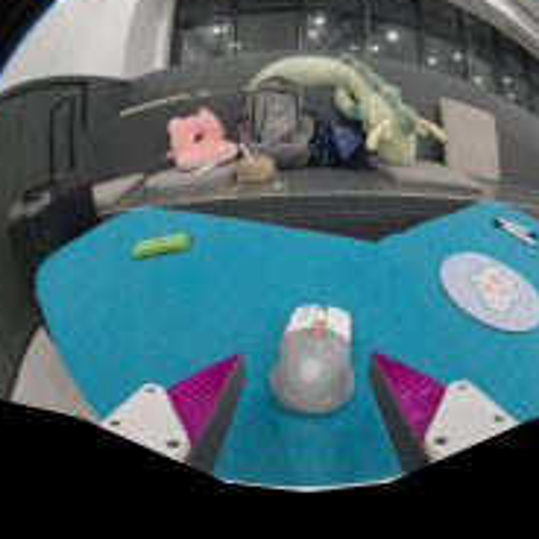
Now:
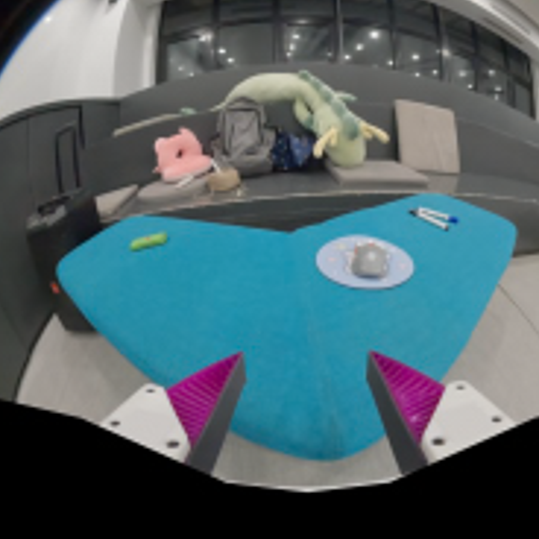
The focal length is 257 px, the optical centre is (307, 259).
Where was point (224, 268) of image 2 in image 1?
[305, 300]
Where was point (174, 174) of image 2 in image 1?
[191, 160]
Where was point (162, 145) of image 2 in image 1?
[178, 126]
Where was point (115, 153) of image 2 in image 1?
[121, 136]
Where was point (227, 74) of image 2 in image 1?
[251, 58]
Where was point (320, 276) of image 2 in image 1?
[462, 316]
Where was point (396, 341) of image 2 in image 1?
out of view
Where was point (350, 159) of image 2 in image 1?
[401, 156]
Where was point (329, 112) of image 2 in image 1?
[380, 102]
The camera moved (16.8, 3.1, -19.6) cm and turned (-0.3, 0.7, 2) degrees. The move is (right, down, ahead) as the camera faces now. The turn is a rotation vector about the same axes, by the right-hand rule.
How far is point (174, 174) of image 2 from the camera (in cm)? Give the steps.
Same point in image 1: (191, 160)
Lens distortion: too large to triangulate
Depth ≈ 111.6 cm
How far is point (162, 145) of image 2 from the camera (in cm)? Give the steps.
Same point in image 1: (178, 126)
Lens distortion: too large to triangulate
Depth ≈ 110.8 cm
